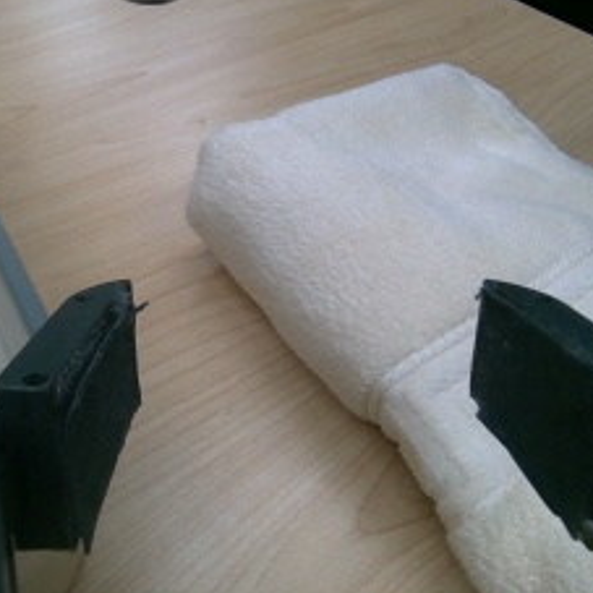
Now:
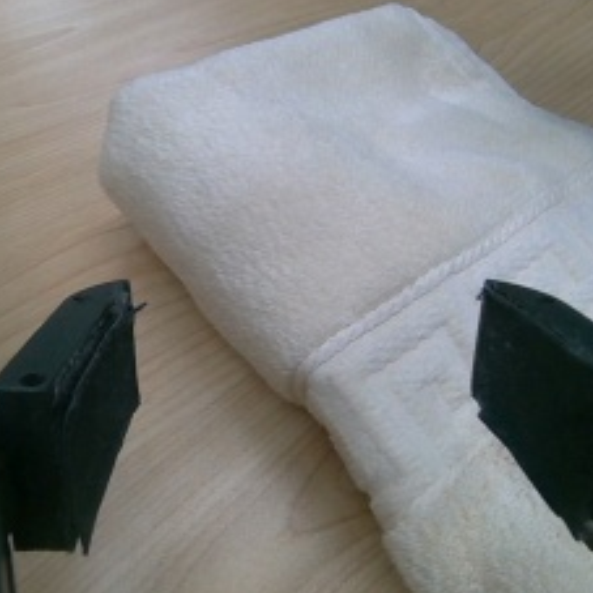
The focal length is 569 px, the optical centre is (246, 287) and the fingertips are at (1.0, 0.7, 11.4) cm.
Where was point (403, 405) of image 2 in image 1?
[469, 419]
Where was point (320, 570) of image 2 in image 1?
[386, 566]
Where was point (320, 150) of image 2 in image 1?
[390, 196]
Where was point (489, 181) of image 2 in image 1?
[538, 227]
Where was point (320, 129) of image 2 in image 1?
[388, 177]
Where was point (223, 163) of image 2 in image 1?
[307, 205]
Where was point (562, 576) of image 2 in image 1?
out of view
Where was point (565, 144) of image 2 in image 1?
out of view
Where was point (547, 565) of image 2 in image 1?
out of view
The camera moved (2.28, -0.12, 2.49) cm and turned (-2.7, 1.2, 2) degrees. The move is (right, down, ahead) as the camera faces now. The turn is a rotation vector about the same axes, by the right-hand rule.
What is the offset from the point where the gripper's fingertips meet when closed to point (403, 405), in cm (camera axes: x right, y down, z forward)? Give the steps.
Match in image 1: (469, 419)
Lens distortion: small
Without the rotation = (469, 419) rotated by (2.7, -1.2, -2) degrees = (457, 383)
Disparity in x = 457 - 403 = 54 px
Pixels from centre = 457 - 246 = 211 px
Depth = (focal length × move right - pixels from centre × move ahead) / disparity = (569 × 2.28 - 211 × 2.49) / 54 = (1297.32 - 525.39) / 54 = 771.93 / 54 = 14.3 cm
Right of the camera = (x - centre x) × depth / focal length = (403 - 246) × 14.3 / 569 = 3.9 cm
Down from the camera = (y - centre y) × depth / focal length = (405 - 287) × 14.3 / 569 = 3.0 cm
From the fingertips = (right, down, depth) - fingertips = (3.9, 3.0, 14.3) - (1.0, 0.7, 11.4) = (2.9, 2.3, 2.9) cm
If I closed now, would that point be between the fingertips? no
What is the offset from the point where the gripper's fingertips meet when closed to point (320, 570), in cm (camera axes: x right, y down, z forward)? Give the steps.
Match in image 1: (386, 566)
Lens distortion: small
Without the rotation = (386, 566) rotated by (2.7, -1.2, -2) degrees = (380, 528)
Disparity in x = 380 - 320 = 60 px
Pixels from centre = 380 - 246 = 134 px
Depth = (focal length × move right - pixels from centre × move ahead) / disparity = (569 × 2.28 - 134 × 2.49) / 60 = (1297.32 - 333.66) / 60 = 963.66 / 60 = 16.1 cm
Right of the camera = (x - centre x) × depth / focal length = (320 - 246) × 16.1 / 569 = 2.1 cm
Down from the camera = (y - centre y) × depth / focal length = (570 - 287) × 16.1 / 569 = 8.0 cm
From the fingertips = (right, down, depth) - fingertips = (2.1, 8.0, 16.1) - (1.0, 0.7, 11.4) = (1.1, 7.3, 4.7) cm
If I closed now, would that point be between the fingertips? no
